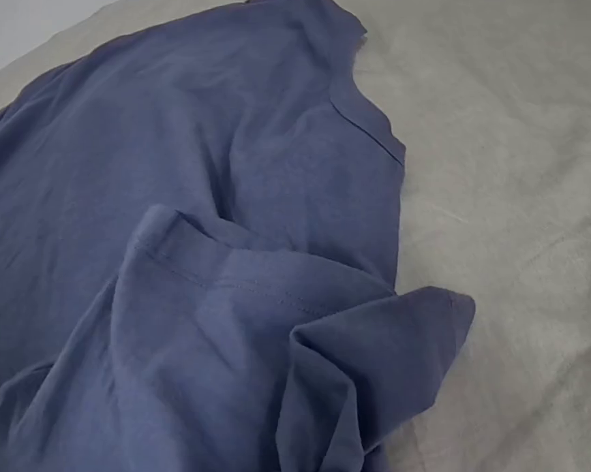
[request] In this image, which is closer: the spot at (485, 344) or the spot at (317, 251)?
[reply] The nearer one is the spot at (485, 344).
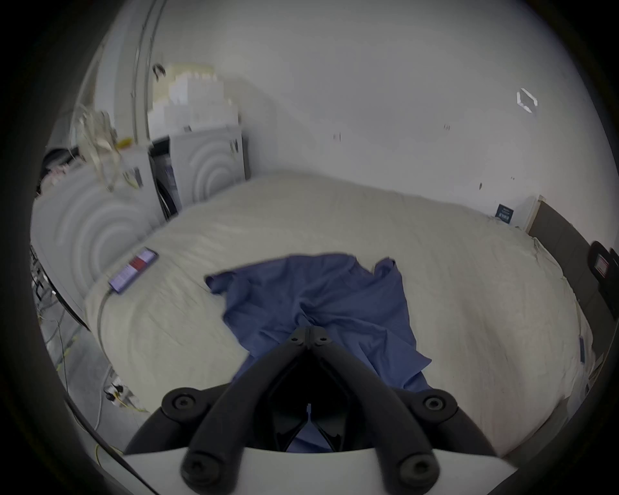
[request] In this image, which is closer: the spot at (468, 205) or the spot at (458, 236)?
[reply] The nearer one is the spot at (458, 236).
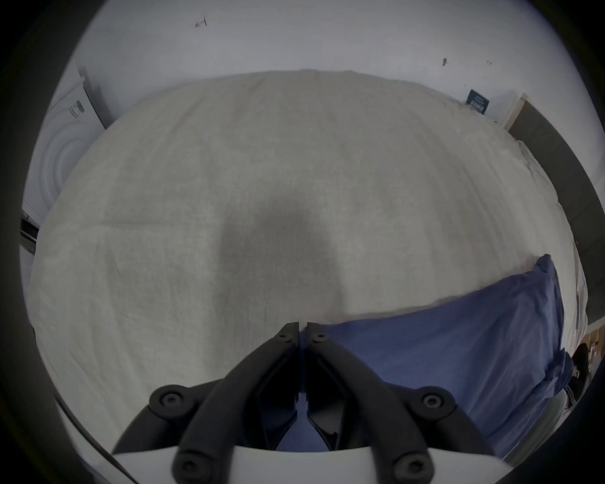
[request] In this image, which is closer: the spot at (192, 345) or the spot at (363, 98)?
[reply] The nearer one is the spot at (192, 345).
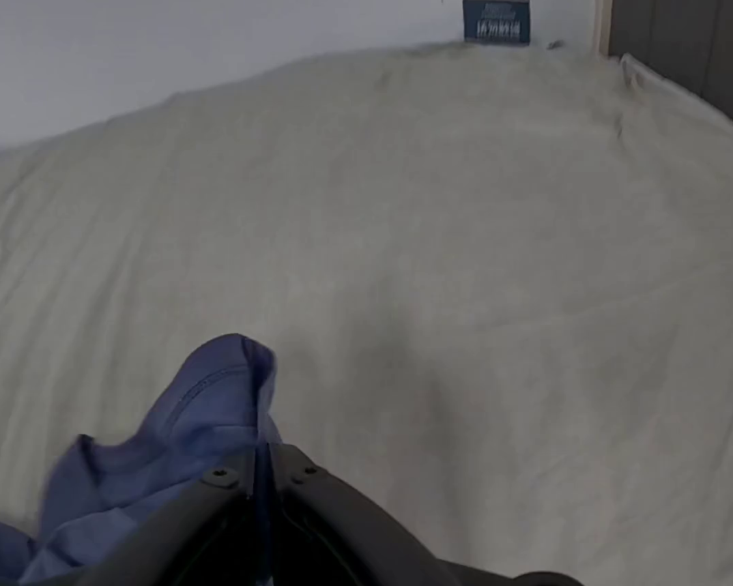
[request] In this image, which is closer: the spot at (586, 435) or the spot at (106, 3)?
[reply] The nearer one is the spot at (586, 435).
